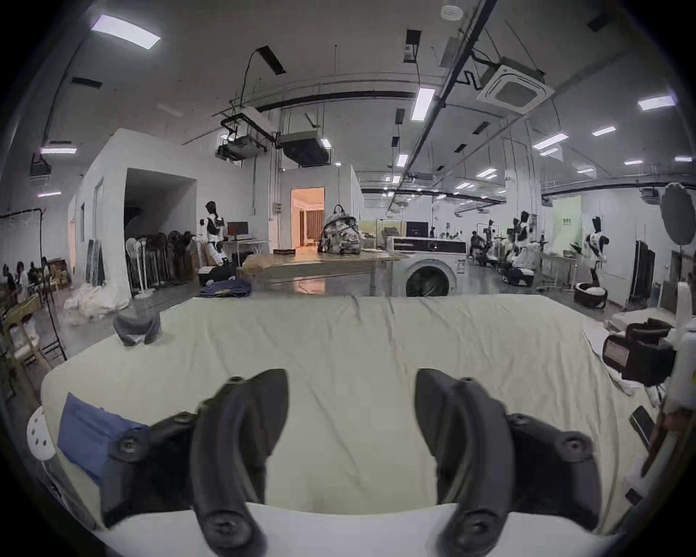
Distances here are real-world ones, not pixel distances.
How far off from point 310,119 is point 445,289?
740.1 cm

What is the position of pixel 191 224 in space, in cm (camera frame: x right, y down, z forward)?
(-366.0, -128.7, 383.1)

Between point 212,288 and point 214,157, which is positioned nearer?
point 212,288

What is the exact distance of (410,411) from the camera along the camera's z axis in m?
0.32

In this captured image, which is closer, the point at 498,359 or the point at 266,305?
the point at 498,359

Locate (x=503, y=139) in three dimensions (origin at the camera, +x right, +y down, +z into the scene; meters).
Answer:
(5.195, -4.677, 4.557)

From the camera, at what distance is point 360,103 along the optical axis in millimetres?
4929

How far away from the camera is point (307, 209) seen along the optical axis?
6601 millimetres

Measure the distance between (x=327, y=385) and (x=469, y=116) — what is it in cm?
839.6

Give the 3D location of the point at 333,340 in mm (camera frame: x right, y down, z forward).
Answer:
(-42, 175, 569)

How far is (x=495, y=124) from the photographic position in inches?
184.23

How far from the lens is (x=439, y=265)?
4.733 feet

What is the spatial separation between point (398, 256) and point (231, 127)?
5469mm

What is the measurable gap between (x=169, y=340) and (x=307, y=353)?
434mm

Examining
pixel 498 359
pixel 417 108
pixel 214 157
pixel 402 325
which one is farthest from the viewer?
pixel 214 157

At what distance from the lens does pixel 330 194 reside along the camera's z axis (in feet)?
20.19

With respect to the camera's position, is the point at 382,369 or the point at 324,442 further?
the point at 382,369

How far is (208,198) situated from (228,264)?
7.445 feet

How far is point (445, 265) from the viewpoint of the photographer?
1.44 meters

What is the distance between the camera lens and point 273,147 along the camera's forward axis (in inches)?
210.33

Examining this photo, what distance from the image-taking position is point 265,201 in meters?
5.62

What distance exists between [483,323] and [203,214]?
549.2 centimetres

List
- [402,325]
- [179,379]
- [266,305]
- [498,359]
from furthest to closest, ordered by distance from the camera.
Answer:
1. [266,305]
2. [402,325]
3. [498,359]
4. [179,379]
